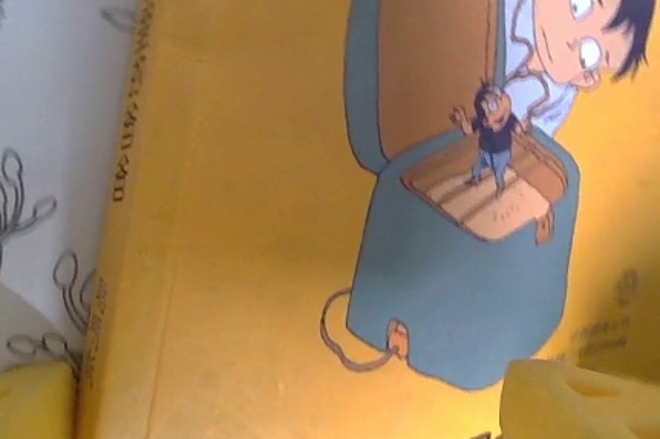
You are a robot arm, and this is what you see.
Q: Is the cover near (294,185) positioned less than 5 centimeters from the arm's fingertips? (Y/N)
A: Y
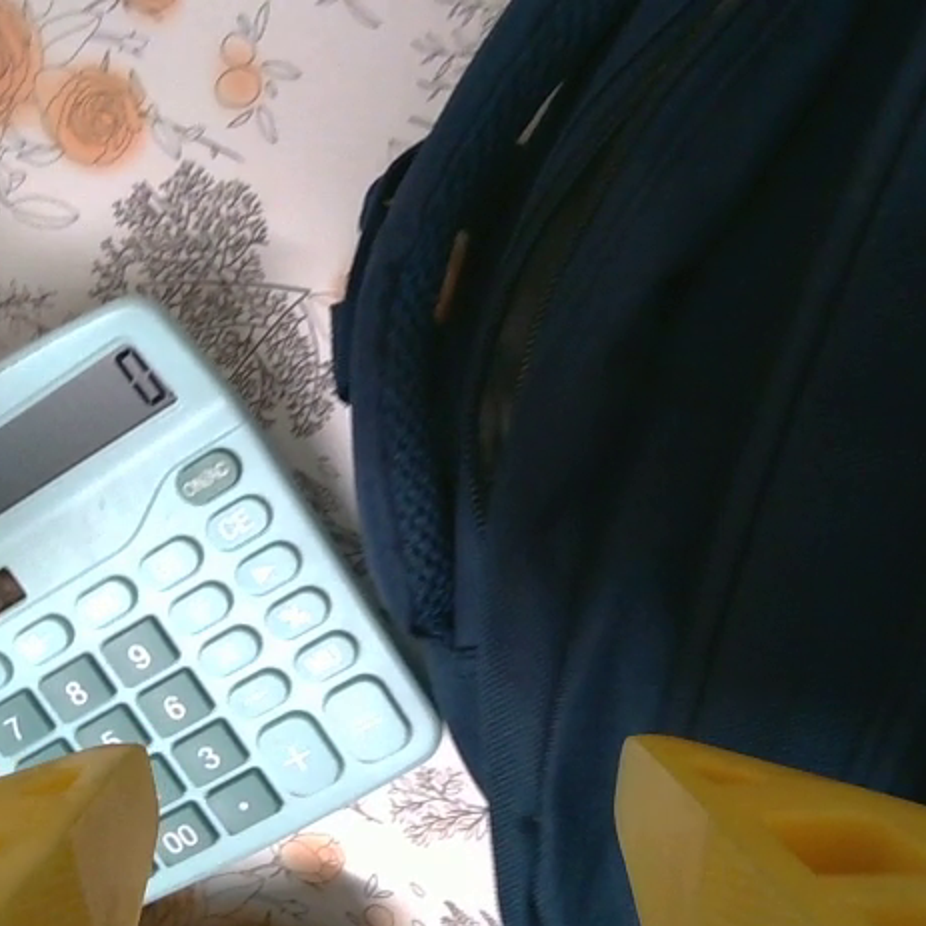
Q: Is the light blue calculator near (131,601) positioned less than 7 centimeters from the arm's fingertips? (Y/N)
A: N
